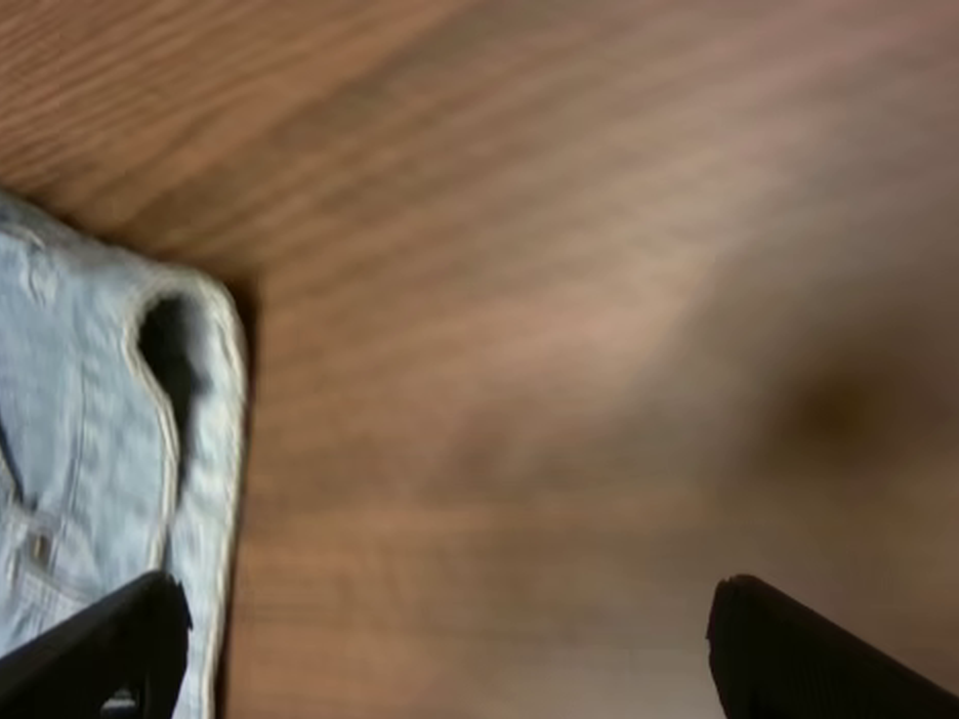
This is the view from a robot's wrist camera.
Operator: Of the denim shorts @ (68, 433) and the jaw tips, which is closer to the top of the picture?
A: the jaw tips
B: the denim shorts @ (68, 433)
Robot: B: the denim shorts @ (68, 433)
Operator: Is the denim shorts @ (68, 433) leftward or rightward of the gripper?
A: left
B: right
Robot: A: left
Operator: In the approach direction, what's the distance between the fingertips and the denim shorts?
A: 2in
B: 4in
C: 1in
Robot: B: 4in
